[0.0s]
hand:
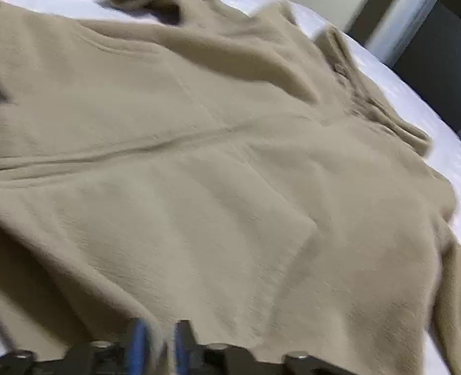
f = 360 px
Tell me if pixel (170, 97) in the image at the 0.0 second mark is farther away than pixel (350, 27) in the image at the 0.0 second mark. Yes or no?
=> No.
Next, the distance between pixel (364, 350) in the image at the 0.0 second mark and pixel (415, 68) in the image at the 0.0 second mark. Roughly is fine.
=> 248 centimetres.
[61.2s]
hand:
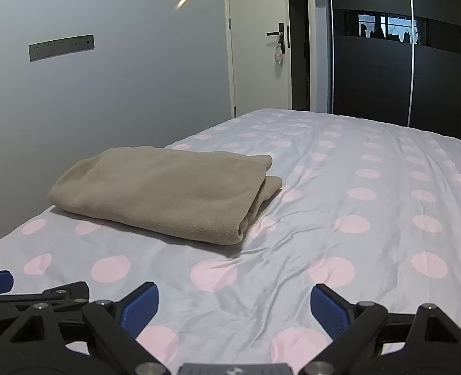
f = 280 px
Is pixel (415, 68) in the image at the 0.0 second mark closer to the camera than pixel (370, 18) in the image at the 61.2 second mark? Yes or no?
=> No.
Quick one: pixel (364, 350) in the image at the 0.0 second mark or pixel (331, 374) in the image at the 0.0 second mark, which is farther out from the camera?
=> Pixel (364, 350) in the image at the 0.0 second mark.
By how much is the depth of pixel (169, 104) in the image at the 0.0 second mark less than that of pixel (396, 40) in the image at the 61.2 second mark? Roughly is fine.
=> 153 centimetres.
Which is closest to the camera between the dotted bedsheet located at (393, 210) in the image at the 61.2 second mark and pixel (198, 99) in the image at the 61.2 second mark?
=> The dotted bedsheet located at (393, 210) in the image at the 61.2 second mark.
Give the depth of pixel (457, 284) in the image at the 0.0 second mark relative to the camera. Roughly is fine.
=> 34 centimetres.
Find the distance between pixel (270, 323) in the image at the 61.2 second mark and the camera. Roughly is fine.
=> 33 centimetres.
